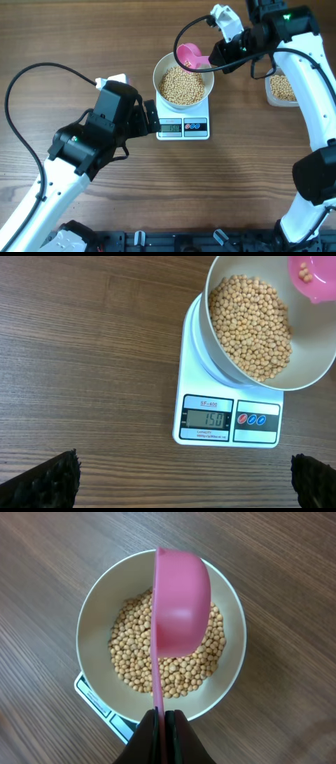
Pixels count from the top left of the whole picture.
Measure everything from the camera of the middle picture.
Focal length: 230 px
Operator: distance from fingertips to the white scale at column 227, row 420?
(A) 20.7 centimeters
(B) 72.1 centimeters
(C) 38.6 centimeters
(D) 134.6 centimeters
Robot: (A)
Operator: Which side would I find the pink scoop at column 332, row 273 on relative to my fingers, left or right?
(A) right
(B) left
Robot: (A)
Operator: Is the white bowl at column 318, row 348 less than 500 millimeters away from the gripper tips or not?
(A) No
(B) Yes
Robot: (B)
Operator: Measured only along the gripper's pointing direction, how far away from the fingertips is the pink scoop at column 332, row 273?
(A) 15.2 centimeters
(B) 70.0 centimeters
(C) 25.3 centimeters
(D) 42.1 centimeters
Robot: (A)
